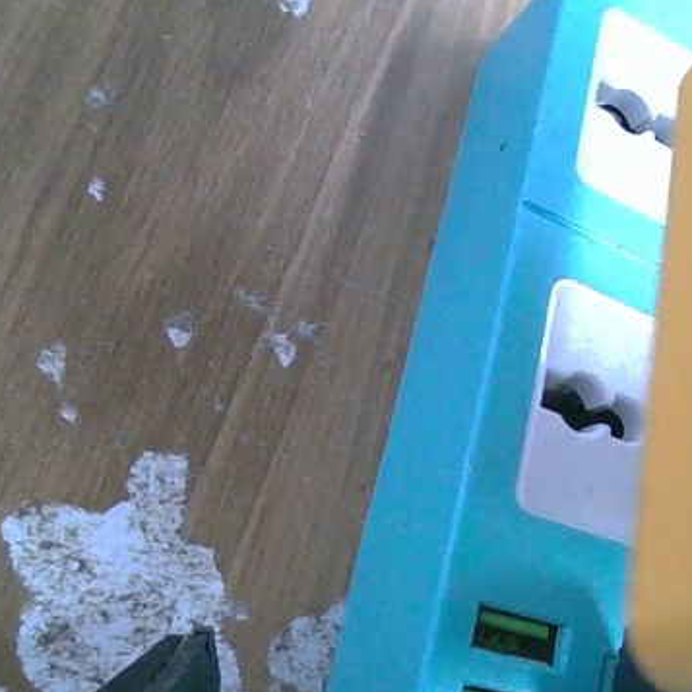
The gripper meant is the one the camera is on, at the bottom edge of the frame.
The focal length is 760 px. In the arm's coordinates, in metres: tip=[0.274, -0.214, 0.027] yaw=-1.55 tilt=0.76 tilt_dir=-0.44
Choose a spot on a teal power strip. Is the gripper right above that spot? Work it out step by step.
Teal power strip: at (448, 518)
Where the gripper would land: (410, 680)
Gap right in the image: about 0.003 m
Gap up in the image: about 0.019 m
Image right, in the arm's axes = (cos(yaw), sin(yaw)) = (cos(-1.55), sin(-1.55)) = (0.021, -1.000)
Image up, in the arm's axes = (-sin(yaw), cos(yaw)) = (1.000, 0.021)
Move = gap right * image right + gap up * image up = 0.003 * (0.021, -1.000) + 0.019 * (1.000, 0.021) = (0.019, -0.003) m
New position = tip + move = (0.274, -0.214) + (0.019, -0.003) = (0.293, -0.217) m
Distance to move = sqrt(0.019^2 + (-0.003)^2) = 0.019 m
Lined up (within 0.02 m)? 0.019 < 0.02, so yes
